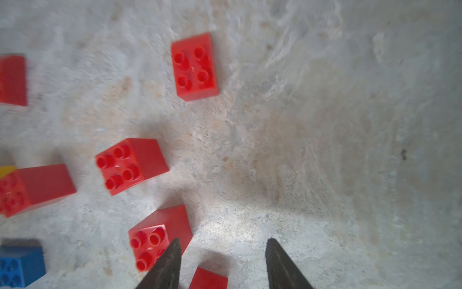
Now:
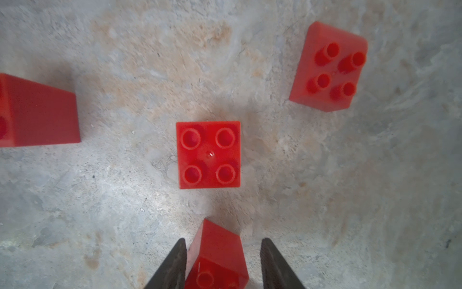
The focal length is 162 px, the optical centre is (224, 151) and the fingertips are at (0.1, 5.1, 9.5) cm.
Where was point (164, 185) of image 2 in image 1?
[131, 200]
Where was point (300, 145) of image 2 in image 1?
[209, 129]
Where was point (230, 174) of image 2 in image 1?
[130, 174]
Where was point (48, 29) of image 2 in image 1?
[43, 134]
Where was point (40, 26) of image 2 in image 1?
[39, 134]
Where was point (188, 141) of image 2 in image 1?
[101, 164]
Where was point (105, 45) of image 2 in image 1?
[69, 127]
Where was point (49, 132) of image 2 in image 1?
[51, 191]
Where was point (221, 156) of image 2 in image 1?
[123, 165]
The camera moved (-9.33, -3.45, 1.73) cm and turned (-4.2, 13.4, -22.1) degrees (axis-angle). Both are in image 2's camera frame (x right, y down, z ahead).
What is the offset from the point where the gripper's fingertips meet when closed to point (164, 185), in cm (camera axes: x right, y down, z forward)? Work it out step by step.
Match in image 1: (131, 200)
Lens distortion: small
With the camera's turn undone = (131, 200) rotated by (4.2, -13.4, 22.1) degrees = (61, 142)
Parallax in x = 61 - 164 = -103 px
Pixels from centre = 61 - 224 = -163 px
Depth = (focal length * move right - pixels from centre * move ahead) / parallax = (162 * (-9.33) - (-163) * 1.73) / (-103) = (-1511.46 - (-281.99)) / (-103) = -1229.47 / (-103) = 11.9 cm
Right of the camera ≈ -4.4 cm
Down from the camera ≈ 2.3 cm
From the fingertips = (right, down, depth) - fingertips = (-4.4, 2.3, 11.9) - (0.1, 5.1, 9.5) = (-4.5, -2.8, 2.4) cm
Would the fingertips close on that exact spot? no
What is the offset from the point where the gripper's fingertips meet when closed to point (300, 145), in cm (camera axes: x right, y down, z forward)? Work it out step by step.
Match in image 1: (209, 129)
Lens distortion: small
With the camera's turn undone = (209, 129) rotated by (4.2, -13.4, 22.1) degrees = (182, 104)
Parallax in x = 182 - 300 = -118 px
Pixels from centre = 182 - 224 = -42 px
Depth = (focal length * move right - pixels from centre * move ahead) / parallax = (162 * (-9.33) - (-42) * 1.73) / (-118) = (-1511.46 - (-72.66)) / (-118) = -1438.8 / (-118) = 12.2 cm
Right of the camera = (x - centre x) * depth / focal length = (300 - 224) * 12.2 / 162 = 5.7 cm
Down from the camera = (y - centre y) * depth / focal length = (145 - 151) * 12.2 / 162 = -0.5 cm
From the fingertips = (right, down, depth) - fingertips = (5.7, -0.5, 12.2) - (0.1, 5.1, 9.5) = (5.6, -5.6, 2.7) cm
Would the fingertips close on that exact spot? no
